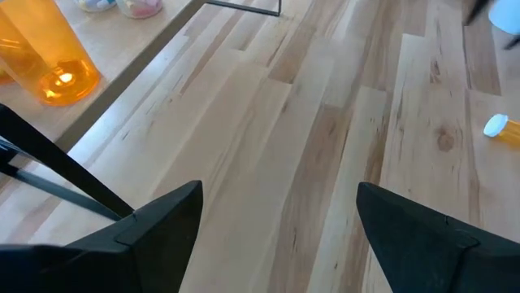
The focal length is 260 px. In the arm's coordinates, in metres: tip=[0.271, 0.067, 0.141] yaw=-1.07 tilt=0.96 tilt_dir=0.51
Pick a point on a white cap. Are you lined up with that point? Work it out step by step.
White cap: pixel (496, 125)
Where the gripper would land if lowered straight down: (278, 269)
Gap right in the image ≈ 0.259 m
Gap up in the image ≈ 0.148 m
Image right, in the arm's axes = (cos(yaw), sin(yaw)) = (cos(-1.07), sin(-1.07)) = (0.480, -0.877)
Image up, in the arm's axes = (-sin(yaw), cos(yaw)) = (0.877, 0.480)
Move = gap right × image right + gap up × image up = 0.259 × (0.480, -0.877) + 0.148 × (0.877, 0.480) = (0.254, -0.156) m
Target = tip + move = (0.271, 0.067) + (0.254, -0.156) = (0.525, -0.089) m
Distance to move = √(0.254² + (-0.156)²) = 0.298 m
Lined up (within 0.02 m)? 0.298 ≥ 0.02, so no
